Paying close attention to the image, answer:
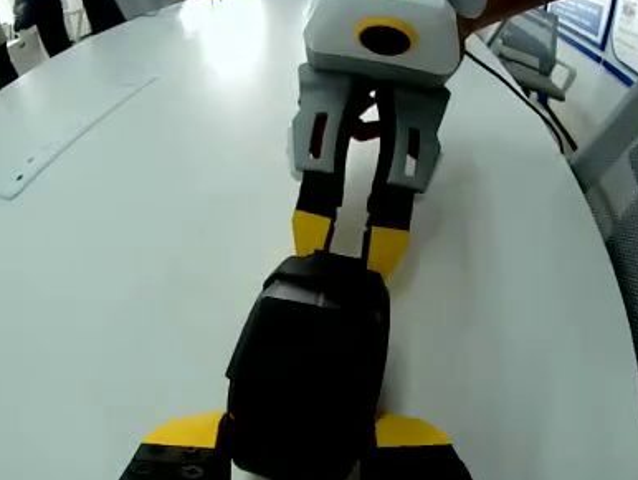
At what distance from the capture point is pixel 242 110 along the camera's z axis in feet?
1.215

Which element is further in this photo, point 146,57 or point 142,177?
point 146,57

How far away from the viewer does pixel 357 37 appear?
0.136 meters

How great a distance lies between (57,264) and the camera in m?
0.211

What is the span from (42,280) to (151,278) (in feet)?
0.324

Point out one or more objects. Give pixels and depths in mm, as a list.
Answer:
- case (306,371): 83 mm

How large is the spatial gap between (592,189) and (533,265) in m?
0.201

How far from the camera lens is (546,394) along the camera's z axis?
166mm

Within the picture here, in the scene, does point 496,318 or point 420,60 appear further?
point 496,318

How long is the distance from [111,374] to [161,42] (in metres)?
0.759

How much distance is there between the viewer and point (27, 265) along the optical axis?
0.680 ft

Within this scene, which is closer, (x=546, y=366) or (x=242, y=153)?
(x=546, y=366)

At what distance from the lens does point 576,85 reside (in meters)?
1.951

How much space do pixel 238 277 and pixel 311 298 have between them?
12.5cm

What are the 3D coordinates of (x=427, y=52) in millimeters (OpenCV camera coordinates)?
(50, -85, 136)

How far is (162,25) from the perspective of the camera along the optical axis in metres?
0.800

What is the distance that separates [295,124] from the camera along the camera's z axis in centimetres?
18.4

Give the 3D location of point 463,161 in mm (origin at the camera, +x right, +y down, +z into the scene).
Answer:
(143, -78, 317)
